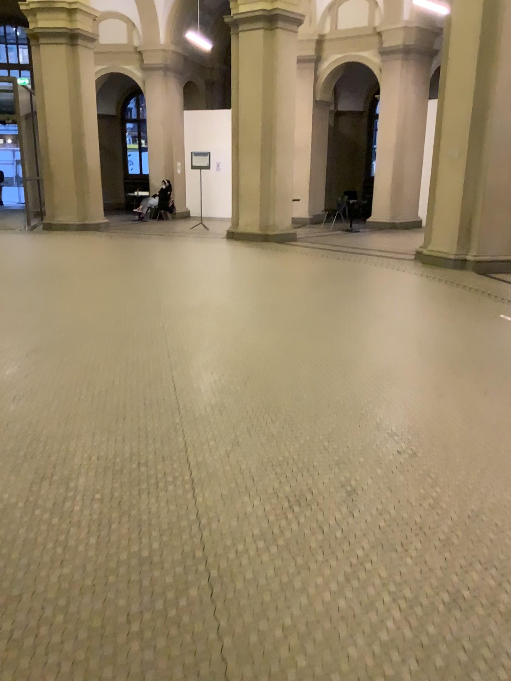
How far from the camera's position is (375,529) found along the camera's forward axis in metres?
2.26

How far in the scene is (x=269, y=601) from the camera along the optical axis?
1.86 m

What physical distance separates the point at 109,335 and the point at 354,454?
2.62 meters

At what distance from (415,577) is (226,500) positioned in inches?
33.0

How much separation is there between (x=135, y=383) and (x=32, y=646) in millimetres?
2163

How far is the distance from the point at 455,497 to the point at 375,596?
783 mm

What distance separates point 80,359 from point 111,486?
1839 millimetres

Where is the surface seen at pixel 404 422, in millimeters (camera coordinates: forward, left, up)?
(3221, -854, -512)

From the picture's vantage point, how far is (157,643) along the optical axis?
5.57ft

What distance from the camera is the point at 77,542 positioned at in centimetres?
215

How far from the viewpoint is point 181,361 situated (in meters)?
4.16

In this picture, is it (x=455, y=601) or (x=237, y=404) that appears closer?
(x=455, y=601)

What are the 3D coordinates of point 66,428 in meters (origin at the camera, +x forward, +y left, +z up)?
(3.10, 1.03, -0.52)

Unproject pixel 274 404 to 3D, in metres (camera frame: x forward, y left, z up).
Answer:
(3.44, -0.12, -0.43)

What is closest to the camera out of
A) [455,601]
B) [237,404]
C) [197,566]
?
[455,601]

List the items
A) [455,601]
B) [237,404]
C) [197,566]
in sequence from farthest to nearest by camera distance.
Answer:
[237,404] → [197,566] → [455,601]

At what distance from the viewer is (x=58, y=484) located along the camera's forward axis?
255cm

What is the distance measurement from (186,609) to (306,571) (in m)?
0.44

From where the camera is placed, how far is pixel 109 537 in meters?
2.19

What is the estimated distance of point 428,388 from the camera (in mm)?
3736

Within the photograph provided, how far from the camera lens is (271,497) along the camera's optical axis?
97.4 inches
